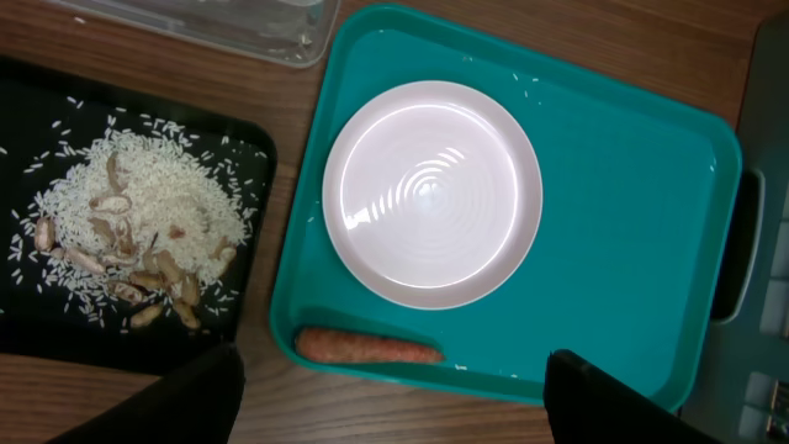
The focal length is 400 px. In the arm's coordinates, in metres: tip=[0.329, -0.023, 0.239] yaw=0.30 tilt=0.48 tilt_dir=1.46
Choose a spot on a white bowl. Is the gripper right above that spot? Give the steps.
White bowl: pixel (434, 183)
Where the gripper would land: (334, 258)
Offset right in the image ≈ 0.085 m
Offset up in the image ≈ 0.065 m
Image right, in the arm's axes = (cos(yaw), sin(yaw)) = (cos(0.30), sin(0.30)) = (0.955, 0.296)
Image up, in the arm's axes = (-sin(yaw), cos(yaw)) = (-0.296, 0.955)
Move = offset right × image right + offset up × image up = 0.085 × (0.955, 0.296) + 0.065 × (-0.296, 0.955) = (0.062, 0.087) m
New position = tip + move = (0.329, -0.023) + (0.062, 0.087) = (0.391, 0.064) m
Length of the move = √(0.062² + 0.087²) = 0.107 m
Lined up (within 0.02 m)? 0.107 ≥ 0.02, so no
